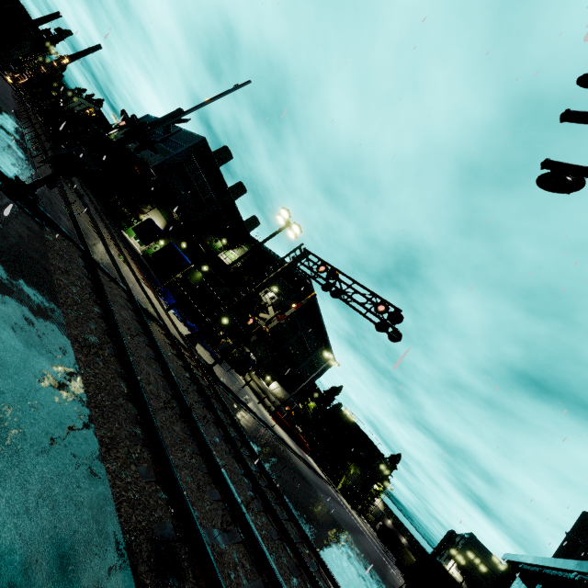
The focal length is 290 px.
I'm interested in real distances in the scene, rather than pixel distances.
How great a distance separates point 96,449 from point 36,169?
14.1m

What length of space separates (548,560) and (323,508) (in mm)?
19346

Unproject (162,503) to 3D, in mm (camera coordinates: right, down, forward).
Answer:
(-1758, 2787, 3920)

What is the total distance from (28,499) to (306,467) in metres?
35.0

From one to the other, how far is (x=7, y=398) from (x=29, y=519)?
50.9 inches

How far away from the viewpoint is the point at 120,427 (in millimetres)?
4414

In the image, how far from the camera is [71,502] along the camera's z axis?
2846mm

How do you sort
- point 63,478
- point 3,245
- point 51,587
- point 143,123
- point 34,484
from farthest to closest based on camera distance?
1. point 143,123
2. point 3,245
3. point 63,478
4. point 34,484
5. point 51,587

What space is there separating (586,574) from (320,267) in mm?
25602

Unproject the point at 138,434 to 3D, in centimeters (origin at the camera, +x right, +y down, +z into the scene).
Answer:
(-246, 221, 464)

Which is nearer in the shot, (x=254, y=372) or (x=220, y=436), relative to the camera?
(x=220, y=436)

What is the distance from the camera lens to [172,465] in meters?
4.38

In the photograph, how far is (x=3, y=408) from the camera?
291 centimetres

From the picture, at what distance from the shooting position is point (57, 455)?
122 inches

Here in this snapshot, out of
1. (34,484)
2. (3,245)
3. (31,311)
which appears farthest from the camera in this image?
(3,245)

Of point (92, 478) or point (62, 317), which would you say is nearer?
point (92, 478)

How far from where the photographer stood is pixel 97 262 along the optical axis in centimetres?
993

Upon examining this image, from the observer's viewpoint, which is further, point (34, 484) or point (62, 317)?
point (62, 317)

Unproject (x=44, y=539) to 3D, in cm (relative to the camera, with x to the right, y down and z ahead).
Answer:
(-202, 199, 238)

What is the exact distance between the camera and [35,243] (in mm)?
6883

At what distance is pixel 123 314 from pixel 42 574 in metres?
7.53

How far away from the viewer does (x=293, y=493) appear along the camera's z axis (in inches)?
546

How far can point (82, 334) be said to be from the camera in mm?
5547
